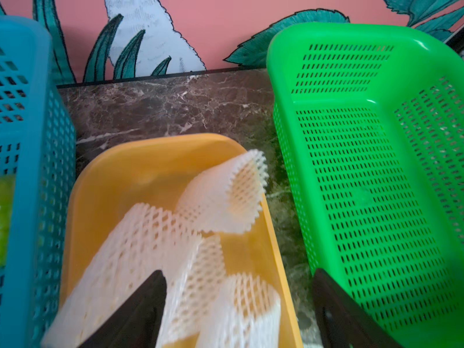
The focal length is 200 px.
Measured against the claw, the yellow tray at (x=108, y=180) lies left.
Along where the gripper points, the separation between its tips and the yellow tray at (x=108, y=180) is 10 cm.
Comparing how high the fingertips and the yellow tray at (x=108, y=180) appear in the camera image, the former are lower.
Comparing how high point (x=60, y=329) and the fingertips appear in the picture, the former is lower.
